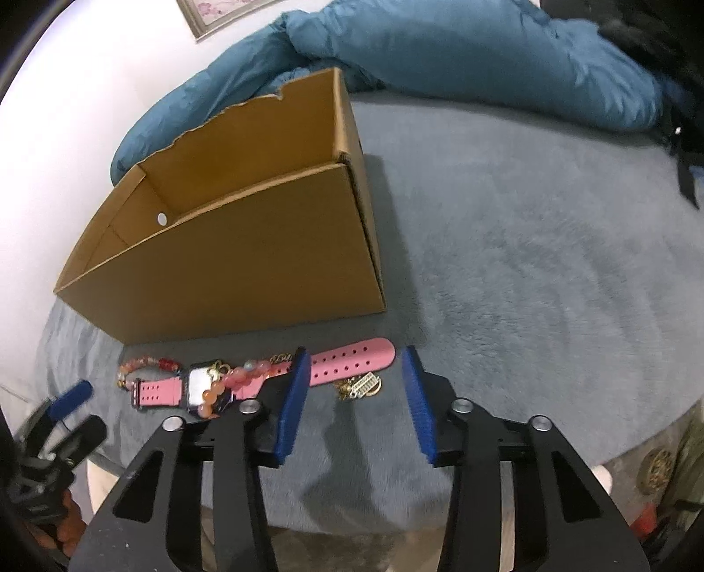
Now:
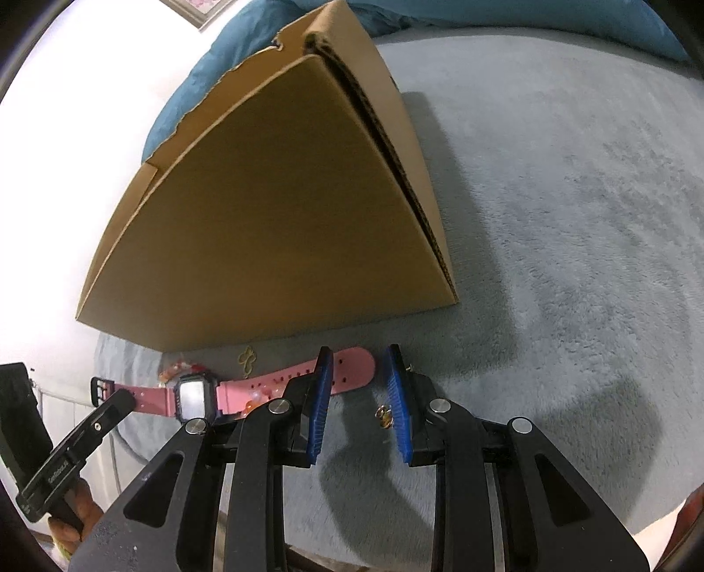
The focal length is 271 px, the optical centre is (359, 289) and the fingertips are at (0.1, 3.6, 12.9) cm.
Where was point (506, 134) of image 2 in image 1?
[436, 198]
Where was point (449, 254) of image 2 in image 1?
[383, 280]
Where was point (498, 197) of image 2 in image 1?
[422, 244]
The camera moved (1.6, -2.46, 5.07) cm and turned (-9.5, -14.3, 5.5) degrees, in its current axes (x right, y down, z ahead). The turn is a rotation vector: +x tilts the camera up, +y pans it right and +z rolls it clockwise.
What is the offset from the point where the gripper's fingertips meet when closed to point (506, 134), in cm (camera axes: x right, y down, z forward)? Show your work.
Match in image 1: (436, 198)
Lens distortion: too large to triangulate
Depth by eye ≈ 13.4 cm
Right of the camera ≈ 9.4 cm
Down from the camera ≈ -10.0 cm
From the fingertips = (right, down, depth) - fingertips = (9.4, -10.0, 13.4) - (0.1, 3.6, 12.9) = (9.3, -13.6, 0.5) cm
Is that point where the fingertips would close? no
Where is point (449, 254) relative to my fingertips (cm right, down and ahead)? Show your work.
Match in image 1: (383, 280)
Lens distortion: small
Without the rotation = (383, 280) rotated by (9.5, 14.3, -5.5) degrees = (452, 226)
Shift in y = 226 - 254 = -28 px
Pixels from centre = 226 - 289 = -63 px
Depth = (focal length * move down - pixels from centre * move ahead) / shift = (271 * (-2.46) - (-63) * 5.07) / (-28) = (-666.66 - (-319.41)) / (-28) = -347.25 / (-28) = 12.4 cm
Right of the camera ≈ 4.3 cm
Down from the camera ≈ -1.7 cm
From the fingertips = (right, down, depth) - fingertips = (4.3, -1.7, 12.4) - (0.1, 3.6, 12.9) = (4.2, -5.3, -0.5) cm
Is that point where the fingertips would close? no
